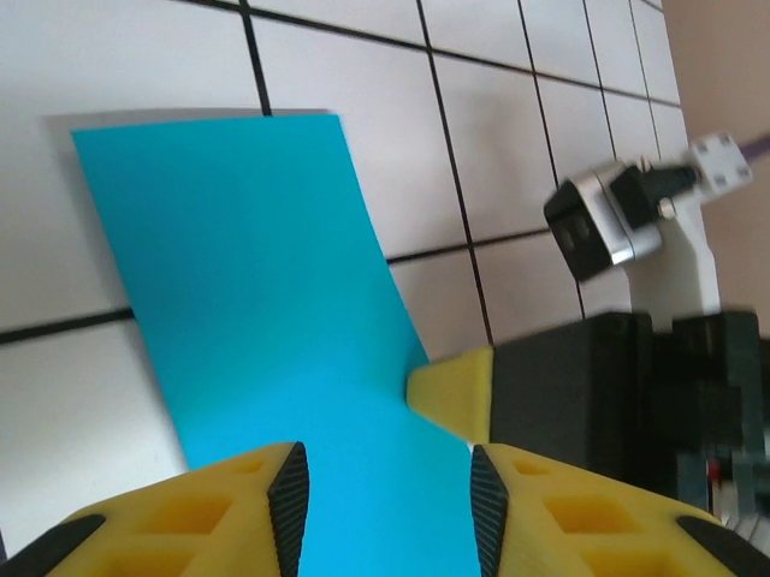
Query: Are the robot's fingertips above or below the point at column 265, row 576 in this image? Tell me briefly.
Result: The robot's fingertips appear above the point at column 265, row 576 in the image.
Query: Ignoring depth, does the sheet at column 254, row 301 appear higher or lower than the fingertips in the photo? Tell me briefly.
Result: The sheet at column 254, row 301 is higher in the photo.
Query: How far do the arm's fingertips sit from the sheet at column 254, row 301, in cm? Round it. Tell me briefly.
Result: Approximately 9 centimeters.
